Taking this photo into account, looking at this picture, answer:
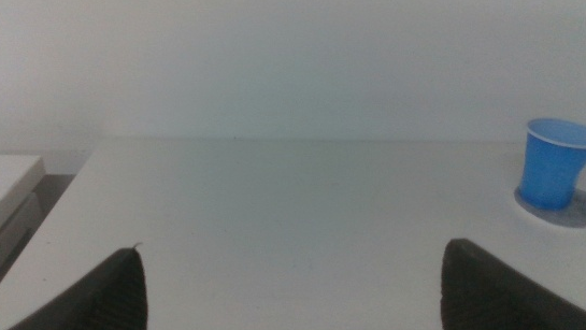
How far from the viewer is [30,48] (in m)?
0.582

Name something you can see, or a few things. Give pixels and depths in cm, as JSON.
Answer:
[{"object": "mat", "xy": [581, 211], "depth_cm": 50.6}, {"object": "cup", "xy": [557, 166], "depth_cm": 47.7}]

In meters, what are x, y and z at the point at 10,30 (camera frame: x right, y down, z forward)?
(-0.335, -0.160, 0.570)

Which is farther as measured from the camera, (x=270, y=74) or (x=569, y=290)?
(x=270, y=74)

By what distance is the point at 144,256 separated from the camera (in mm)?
416

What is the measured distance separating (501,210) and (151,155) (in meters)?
0.403

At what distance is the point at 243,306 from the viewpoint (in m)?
0.367

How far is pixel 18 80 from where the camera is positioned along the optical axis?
0.600 m

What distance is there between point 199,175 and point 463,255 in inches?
18.39

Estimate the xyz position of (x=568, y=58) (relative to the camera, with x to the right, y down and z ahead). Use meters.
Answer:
(0.345, -0.134, 0.618)

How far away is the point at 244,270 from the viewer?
1.329ft

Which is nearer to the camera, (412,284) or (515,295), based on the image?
(515,295)

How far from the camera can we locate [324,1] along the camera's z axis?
0.567m

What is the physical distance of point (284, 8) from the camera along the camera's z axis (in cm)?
56.9

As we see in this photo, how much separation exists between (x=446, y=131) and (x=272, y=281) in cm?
37.1

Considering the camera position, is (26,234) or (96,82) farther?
(96,82)

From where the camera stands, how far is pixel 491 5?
581 millimetres

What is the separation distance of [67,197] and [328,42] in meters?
0.343
